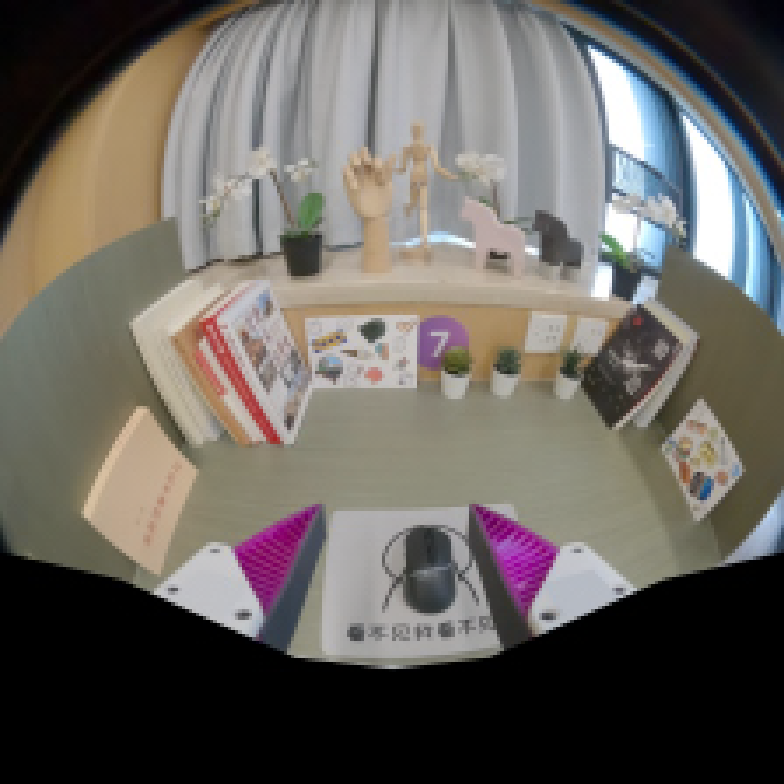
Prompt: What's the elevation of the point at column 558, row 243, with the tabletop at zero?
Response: It's 29.7 cm up.

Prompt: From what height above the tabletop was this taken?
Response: The camera is at 37.5 cm.

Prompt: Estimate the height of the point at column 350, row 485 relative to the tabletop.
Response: It's 0.0 cm up.

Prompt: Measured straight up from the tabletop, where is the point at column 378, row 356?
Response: It's 6.7 cm up.

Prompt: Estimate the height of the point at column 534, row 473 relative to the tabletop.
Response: It's 0.0 cm up.

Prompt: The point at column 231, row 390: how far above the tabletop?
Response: Its height is 11.6 cm.

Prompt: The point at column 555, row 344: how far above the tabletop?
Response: It's 9.6 cm up.

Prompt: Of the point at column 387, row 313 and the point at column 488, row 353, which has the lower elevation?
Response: The point at column 488, row 353 is lower.

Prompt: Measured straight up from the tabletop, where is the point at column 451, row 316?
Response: It's 14.3 cm up.

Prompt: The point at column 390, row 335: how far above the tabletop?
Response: It's 10.9 cm up.

